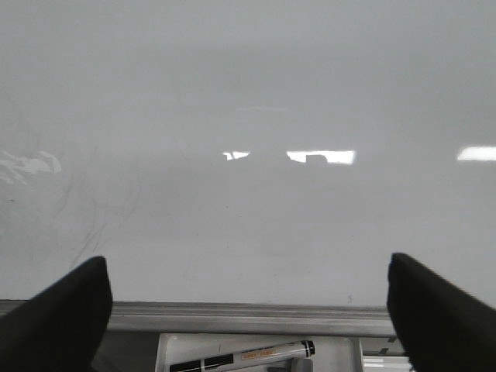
### how far should the hand go to the side and up or down to be in front of the marker
0.7 centimeters left, then 22.7 centimeters down

### How far is the marker beyond where the jaws currently end, along the gripper axis?
Approx. 19.0 centimeters

### Going 5 centimeters along the direction the fingers point: short of the grey rail still?
Yes

### Please report the left/right offset of the grey rail from the gripper.
0.1 centimeters left

### Need the vertical delta between the gripper's pointing axis and the grey rail in gripper coordinates.
10.4 centimeters down

